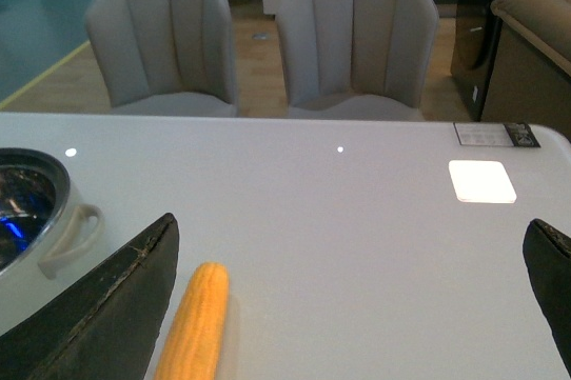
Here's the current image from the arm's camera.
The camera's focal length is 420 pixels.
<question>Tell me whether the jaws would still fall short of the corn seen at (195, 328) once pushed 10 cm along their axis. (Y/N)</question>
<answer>Y.</answer>
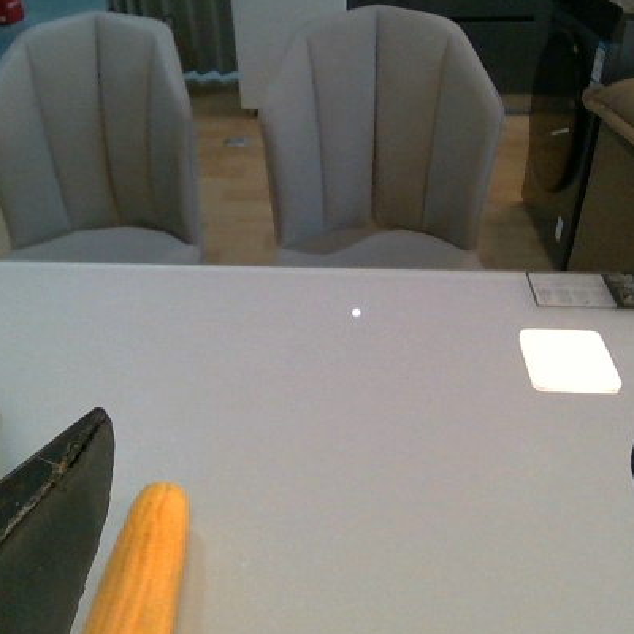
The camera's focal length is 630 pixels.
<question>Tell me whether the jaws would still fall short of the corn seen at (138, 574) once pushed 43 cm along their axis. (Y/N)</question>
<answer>N.</answer>
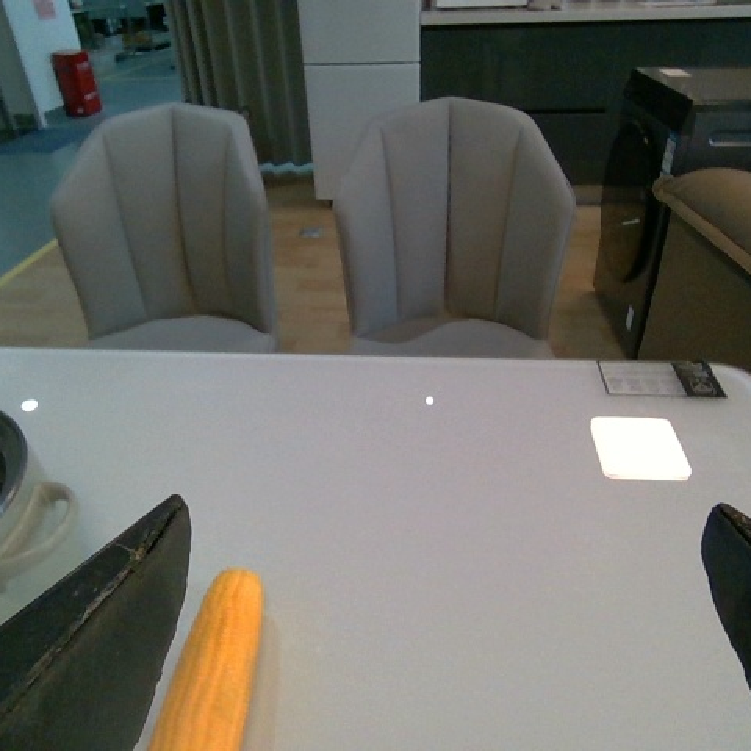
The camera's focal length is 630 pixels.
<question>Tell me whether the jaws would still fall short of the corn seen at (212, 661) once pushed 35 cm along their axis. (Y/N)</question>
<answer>N.</answer>
